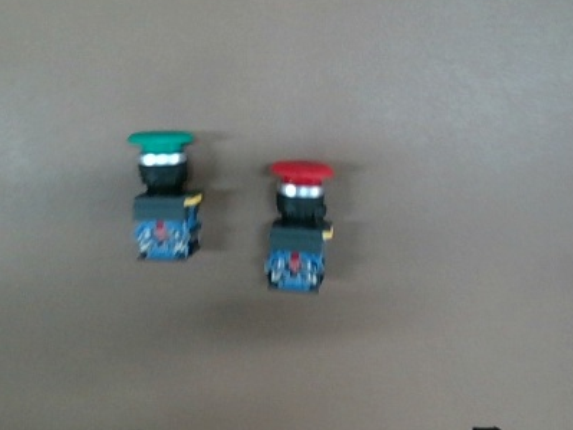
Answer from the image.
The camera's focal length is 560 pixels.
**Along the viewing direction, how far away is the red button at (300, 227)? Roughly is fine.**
34 centimetres

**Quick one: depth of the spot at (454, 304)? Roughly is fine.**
36 centimetres

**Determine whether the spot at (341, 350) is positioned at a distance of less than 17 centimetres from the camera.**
no

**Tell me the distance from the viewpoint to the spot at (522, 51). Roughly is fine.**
33 centimetres

